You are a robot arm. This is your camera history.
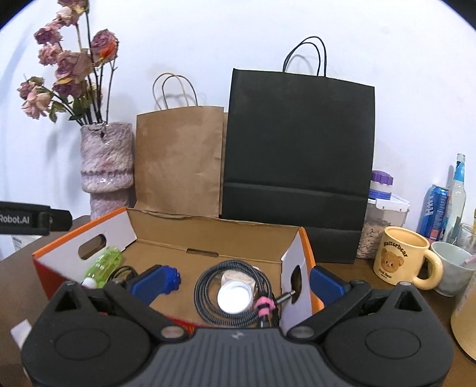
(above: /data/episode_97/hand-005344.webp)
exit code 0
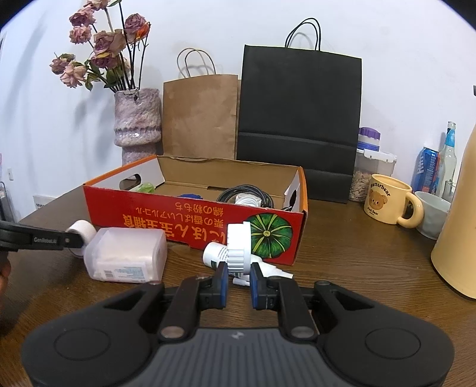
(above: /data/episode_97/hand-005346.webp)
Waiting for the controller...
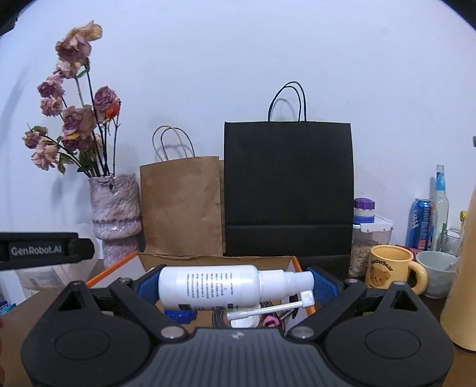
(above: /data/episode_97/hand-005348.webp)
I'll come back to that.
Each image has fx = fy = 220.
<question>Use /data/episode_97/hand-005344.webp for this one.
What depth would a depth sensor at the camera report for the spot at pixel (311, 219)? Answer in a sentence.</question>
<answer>The camera's distance to the spot at pixel (311, 219) comes out to 36.4 centimeters.</answer>
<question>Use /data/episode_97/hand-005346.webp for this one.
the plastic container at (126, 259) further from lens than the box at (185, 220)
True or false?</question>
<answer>false</answer>
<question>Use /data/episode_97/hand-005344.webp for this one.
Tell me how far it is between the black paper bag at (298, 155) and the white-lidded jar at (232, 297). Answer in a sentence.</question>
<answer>A string stretched from the black paper bag at (298, 155) to the white-lidded jar at (232, 297) would measure 23.9 centimeters.</answer>
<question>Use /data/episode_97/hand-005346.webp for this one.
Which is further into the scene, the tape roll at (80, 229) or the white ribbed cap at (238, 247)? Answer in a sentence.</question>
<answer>Given the tape roll at (80, 229) and the white ribbed cap at (238, 247), the farther one from the lens is the tape roll.</answer>
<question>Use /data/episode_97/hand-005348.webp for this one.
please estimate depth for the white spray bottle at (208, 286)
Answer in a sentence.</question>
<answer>The distance between the lens and the white spray bottle at (208, 286) is 11.0 centimeters.</answer>
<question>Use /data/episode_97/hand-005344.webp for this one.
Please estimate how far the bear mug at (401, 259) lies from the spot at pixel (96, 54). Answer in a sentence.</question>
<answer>Going straight from the bear mug at (401, 259) to the spot at pixel (96, 54) covers 62.7 centimeters.</answer>
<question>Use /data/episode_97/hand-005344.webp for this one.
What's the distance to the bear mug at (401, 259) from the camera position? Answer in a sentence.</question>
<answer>The camera is separated from the bear mug at (401, 259) by 28.2 centimeters.</answer>
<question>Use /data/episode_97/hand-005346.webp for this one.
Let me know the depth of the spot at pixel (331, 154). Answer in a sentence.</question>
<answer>The spot at pixel (331, 154) appears at a camera distance of 42.0 centimeters.</answer>
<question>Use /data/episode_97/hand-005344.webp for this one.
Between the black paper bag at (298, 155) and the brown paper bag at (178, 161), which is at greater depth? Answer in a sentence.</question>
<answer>Seen from the camera, of the black paper bag at (298, 155) and the brown paper bag at (178, 161) the further one is the brown paper bag.</answer>
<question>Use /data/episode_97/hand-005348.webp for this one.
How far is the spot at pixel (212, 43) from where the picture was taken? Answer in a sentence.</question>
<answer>The camera is separated from the spot at pixel (212, 43) by 46.2 centimeters.</answer>
